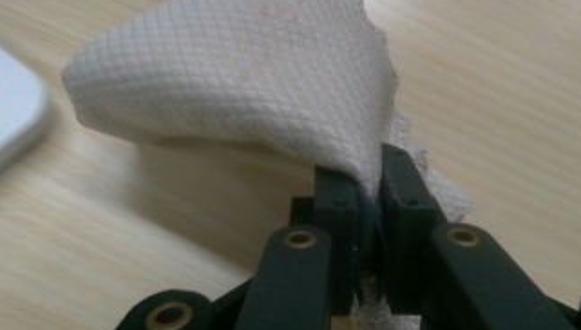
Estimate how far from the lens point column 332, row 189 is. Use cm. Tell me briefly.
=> Its depth is about 7.8 centimetres.
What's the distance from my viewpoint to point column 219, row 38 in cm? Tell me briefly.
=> Close to 8.5 centimetres.
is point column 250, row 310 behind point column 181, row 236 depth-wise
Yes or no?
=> No.
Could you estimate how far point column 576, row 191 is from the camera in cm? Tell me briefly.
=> Somewhere near 16.5 centimetres.
